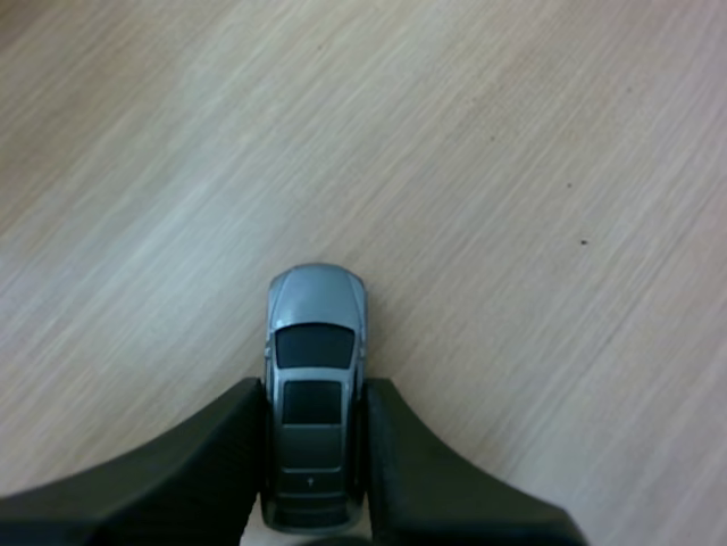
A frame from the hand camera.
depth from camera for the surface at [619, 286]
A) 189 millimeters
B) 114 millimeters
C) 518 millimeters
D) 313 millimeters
B)
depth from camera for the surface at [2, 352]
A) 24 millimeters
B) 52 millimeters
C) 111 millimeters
C)
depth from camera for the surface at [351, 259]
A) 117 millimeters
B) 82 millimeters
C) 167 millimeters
A)
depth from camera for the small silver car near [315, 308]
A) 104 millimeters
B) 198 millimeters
A)
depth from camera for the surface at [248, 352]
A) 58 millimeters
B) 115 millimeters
B)
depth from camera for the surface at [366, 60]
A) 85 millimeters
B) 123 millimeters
B)
